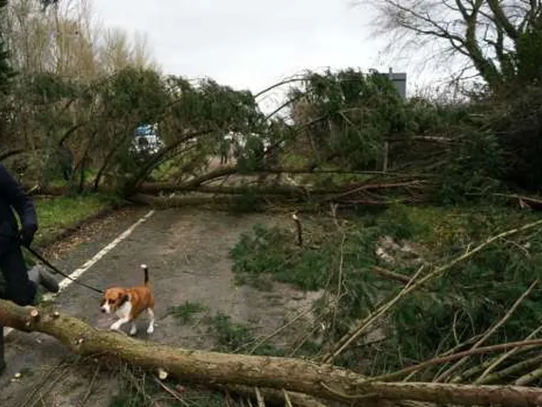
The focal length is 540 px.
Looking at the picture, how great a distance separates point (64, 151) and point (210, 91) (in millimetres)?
3520

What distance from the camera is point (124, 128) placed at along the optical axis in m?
11.7

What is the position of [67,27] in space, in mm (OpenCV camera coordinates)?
(-12457, -10785, 32563)

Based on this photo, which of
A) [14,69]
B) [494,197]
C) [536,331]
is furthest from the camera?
[14,69]

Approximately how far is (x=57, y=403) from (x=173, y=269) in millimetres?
3741

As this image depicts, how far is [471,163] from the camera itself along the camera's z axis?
411 inches

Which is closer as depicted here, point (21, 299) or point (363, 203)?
point (21, 299)

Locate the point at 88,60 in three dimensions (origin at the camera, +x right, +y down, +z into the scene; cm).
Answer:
(-1115, -874, 3268)

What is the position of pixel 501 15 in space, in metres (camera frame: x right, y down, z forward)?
(10.36, -8.49, 25.28)

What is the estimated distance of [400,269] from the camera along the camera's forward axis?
17.5 feet

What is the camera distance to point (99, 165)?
12.7 meters

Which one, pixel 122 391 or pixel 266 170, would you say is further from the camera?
pixel 266 170

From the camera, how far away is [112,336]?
4.40 m

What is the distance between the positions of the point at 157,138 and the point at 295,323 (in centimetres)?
752

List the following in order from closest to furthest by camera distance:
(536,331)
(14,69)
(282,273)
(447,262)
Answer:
(536,331)
(447,262)
(282,273)
(14,69)

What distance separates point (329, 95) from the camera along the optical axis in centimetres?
1097

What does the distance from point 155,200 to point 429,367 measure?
1025 cm

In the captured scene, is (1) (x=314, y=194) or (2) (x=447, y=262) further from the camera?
(1) (x=314, y=194)

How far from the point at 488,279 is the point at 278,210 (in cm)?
754

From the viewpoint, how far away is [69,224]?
401 inches

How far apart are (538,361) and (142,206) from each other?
1110cm

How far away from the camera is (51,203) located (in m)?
12.6

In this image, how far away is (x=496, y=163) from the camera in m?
10.3
